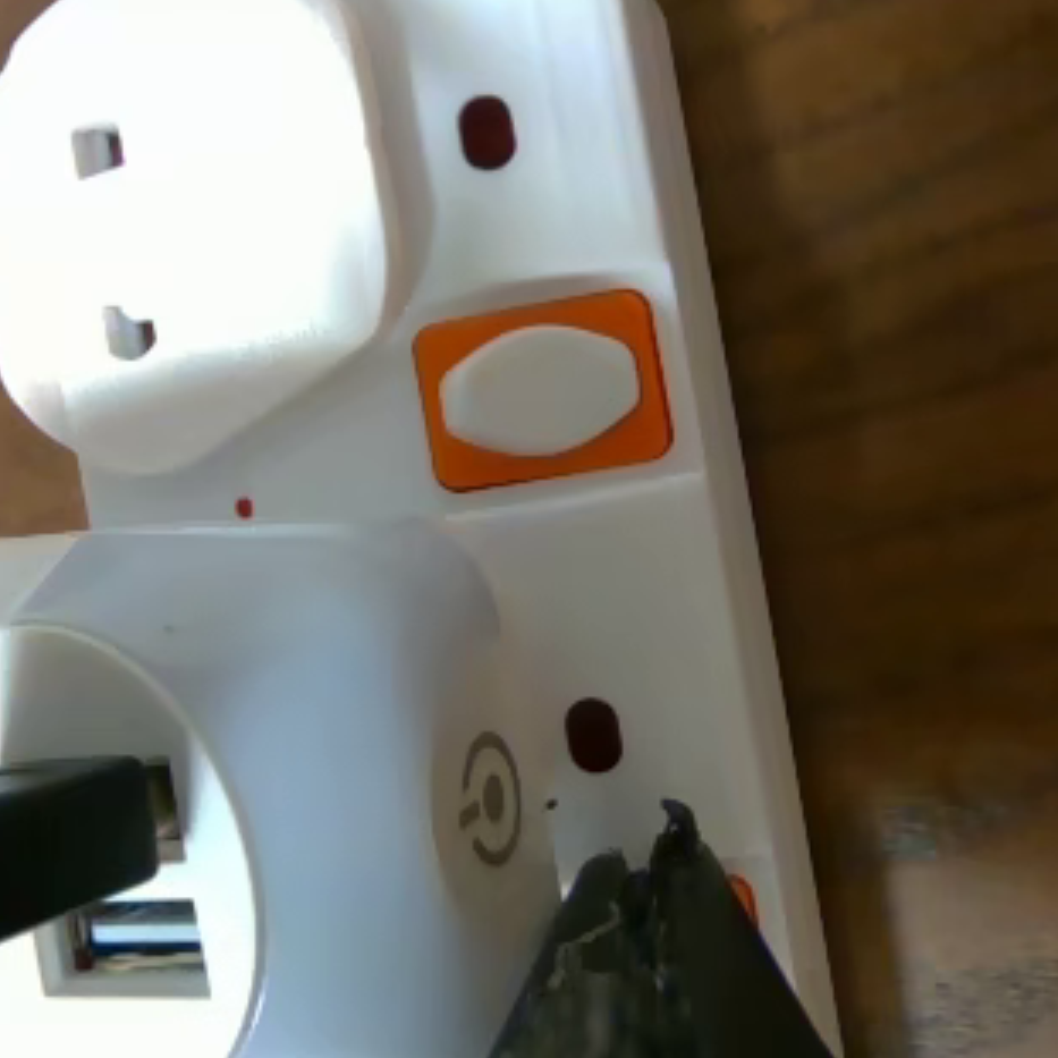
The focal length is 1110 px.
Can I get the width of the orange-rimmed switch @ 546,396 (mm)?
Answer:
15 millimeters
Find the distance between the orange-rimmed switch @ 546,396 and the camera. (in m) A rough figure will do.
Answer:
0.10 meters
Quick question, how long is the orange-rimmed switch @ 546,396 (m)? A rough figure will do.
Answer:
0.02 meters
